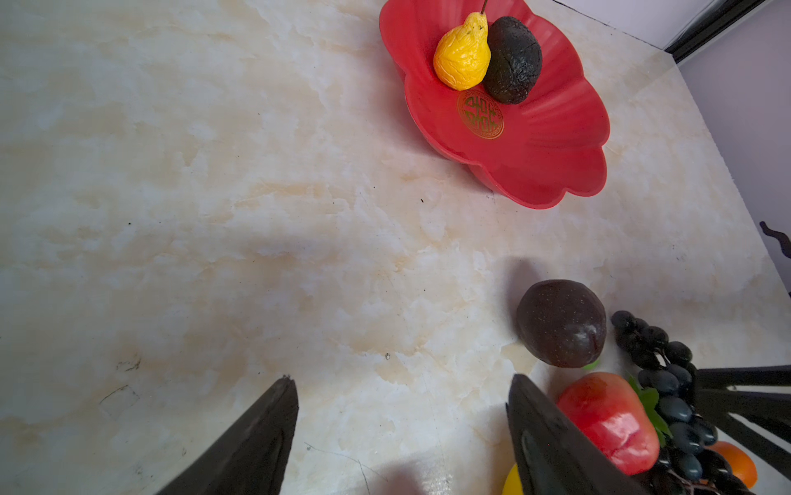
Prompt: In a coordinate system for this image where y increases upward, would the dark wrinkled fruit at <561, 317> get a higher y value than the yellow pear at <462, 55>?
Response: no

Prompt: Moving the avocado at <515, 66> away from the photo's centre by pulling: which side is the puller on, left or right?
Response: right

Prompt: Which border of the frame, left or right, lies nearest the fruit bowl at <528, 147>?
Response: right

